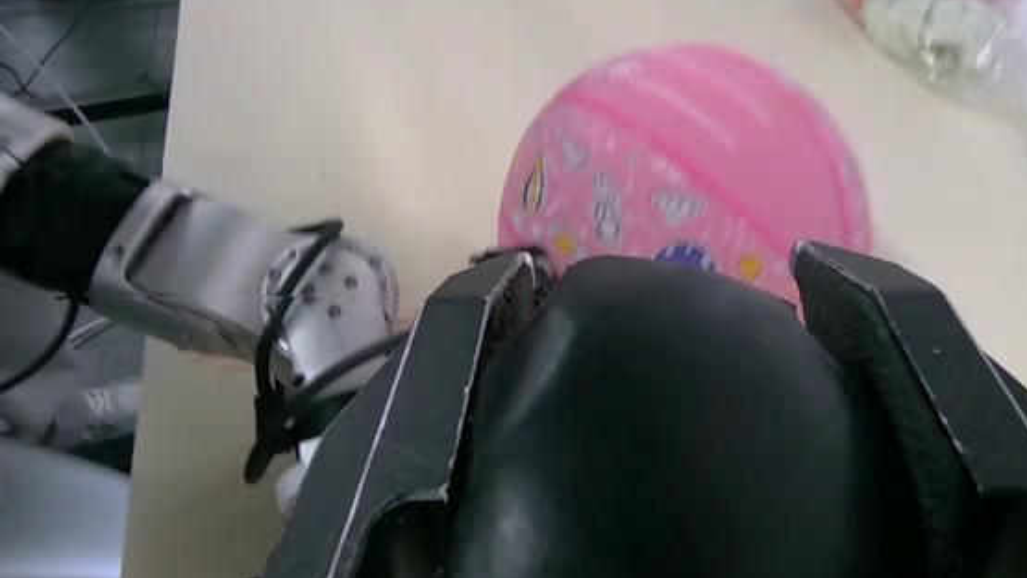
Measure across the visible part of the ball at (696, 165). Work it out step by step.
Physical size ≈ 15.3 cm
Endpoints: (520, 142), (863, 187)
Size in pixels = √((863 - 520)² + (187 - 142)²) = 346 px
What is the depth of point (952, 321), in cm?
6.8
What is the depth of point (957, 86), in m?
0.623
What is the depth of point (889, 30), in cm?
65.2
